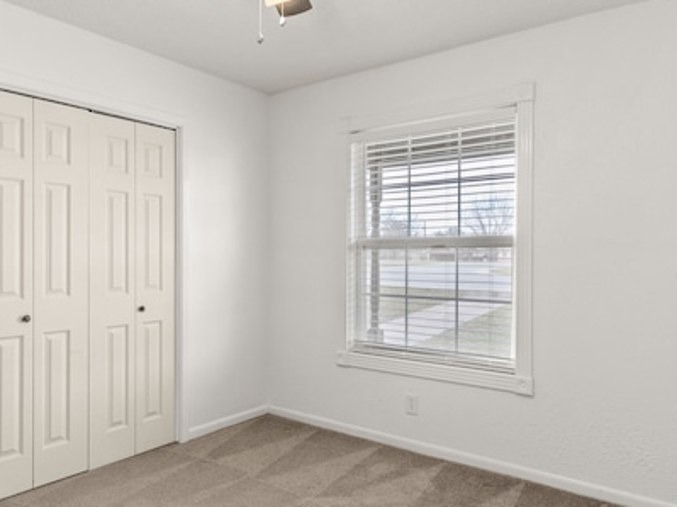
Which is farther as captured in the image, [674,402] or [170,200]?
[170,200]

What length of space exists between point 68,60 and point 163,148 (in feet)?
2.48

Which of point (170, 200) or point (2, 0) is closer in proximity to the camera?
point (2, 0)

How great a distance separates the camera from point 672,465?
8.75 feet

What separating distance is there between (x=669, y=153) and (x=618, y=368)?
106cm

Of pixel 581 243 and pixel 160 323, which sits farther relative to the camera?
pixel 160 323

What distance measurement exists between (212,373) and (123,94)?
75.0 inches

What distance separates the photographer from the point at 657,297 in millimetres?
2718

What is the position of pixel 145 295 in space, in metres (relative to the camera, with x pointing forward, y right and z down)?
(3.35, -1.20, 0.26)

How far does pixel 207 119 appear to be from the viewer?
12.3 ft

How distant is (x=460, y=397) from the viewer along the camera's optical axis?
330cm

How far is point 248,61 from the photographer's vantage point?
138 inches

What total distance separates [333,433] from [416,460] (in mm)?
672

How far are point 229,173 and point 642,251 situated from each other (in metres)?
2.57

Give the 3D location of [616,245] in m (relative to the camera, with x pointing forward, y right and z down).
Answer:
(2.82, 1.36, -0.04)

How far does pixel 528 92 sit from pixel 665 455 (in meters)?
1.92

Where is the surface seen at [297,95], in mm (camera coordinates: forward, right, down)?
(4068, -307, -1158)

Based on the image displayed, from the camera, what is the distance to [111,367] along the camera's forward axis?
315 cm

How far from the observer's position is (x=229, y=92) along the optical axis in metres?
3.90

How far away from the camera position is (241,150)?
13.2 feet

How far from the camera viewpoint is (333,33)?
307 cm
